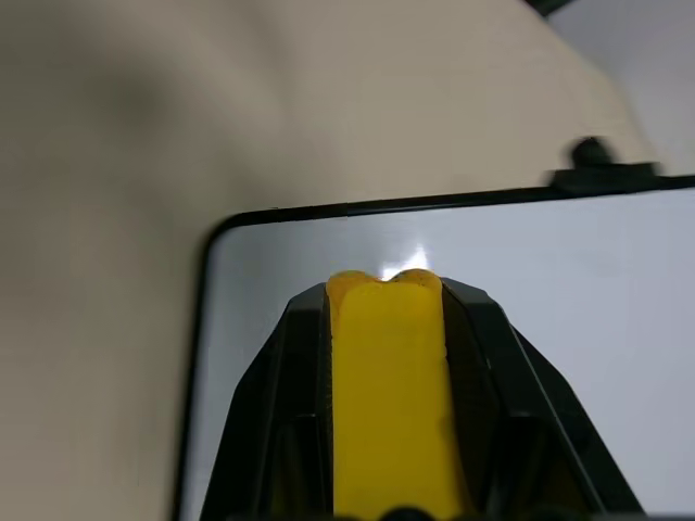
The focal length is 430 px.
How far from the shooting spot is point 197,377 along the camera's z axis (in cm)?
11.5

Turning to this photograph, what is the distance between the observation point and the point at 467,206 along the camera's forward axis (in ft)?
0.423

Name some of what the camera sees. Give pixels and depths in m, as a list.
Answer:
- yellow eraser (388, 390): 0.081 m

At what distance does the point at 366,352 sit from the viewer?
0.084 metres

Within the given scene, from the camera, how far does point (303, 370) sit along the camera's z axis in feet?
0.226

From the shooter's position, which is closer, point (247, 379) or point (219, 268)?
point (247, 379)

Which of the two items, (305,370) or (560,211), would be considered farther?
(560,211)

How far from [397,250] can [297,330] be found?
56mm

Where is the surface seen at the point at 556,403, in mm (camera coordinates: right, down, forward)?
(32, 21, 63)

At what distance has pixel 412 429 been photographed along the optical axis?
7.7 centimetres

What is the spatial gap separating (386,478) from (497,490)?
0.71 inches

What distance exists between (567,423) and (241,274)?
0.295 ft

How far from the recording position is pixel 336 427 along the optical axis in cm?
7.7

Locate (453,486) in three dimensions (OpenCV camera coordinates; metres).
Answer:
(0.019, 0.039, 0.072)

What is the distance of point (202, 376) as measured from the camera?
0.115m

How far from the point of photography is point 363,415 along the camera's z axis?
7.9 centimetres

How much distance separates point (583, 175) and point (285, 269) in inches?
3.69
